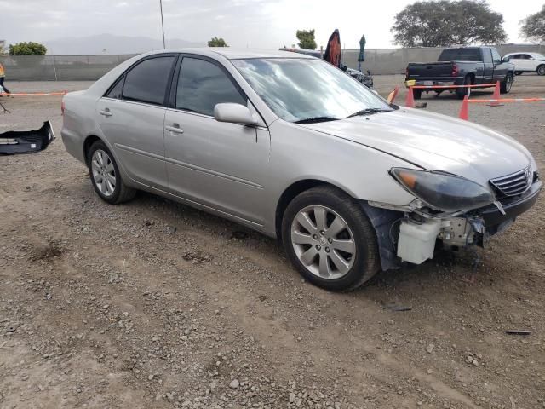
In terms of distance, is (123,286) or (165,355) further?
(123,286)

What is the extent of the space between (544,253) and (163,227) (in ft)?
11.3

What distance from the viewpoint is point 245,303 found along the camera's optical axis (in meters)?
3.15

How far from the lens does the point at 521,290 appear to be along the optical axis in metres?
3.26

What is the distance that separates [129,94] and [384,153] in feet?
9.36

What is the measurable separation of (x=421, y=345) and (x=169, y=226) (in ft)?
8.85

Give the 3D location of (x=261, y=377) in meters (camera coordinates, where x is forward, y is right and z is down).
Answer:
(2.46, -0.06, 0.94)

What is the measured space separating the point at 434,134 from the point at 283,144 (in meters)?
1.15

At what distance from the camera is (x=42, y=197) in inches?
213

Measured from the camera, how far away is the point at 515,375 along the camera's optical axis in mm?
2438

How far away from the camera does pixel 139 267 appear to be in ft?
12.0

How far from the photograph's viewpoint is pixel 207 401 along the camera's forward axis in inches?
90.3

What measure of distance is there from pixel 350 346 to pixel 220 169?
172 cm

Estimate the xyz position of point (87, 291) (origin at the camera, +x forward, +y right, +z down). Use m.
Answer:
(3.30, -1.36, 0.64)

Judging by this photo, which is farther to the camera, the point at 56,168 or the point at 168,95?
the point at 56,168

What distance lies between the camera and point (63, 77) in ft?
109

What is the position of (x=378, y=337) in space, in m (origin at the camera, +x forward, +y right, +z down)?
(2.78, 0.65, 0.82)

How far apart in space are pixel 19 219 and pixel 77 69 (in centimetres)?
3263

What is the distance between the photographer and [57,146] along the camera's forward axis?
8.26 metres

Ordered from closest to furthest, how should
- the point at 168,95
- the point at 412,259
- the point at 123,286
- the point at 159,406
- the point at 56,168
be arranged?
the point at 159,406, the point at 412,259, the point at 123,286, the point at 168,95, the point at 56,168

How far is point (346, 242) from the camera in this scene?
304 centimetres

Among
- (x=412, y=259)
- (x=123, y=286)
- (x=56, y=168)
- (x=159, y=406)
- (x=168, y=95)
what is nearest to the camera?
(x=159, y=406)

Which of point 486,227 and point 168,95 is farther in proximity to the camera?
point 168,95
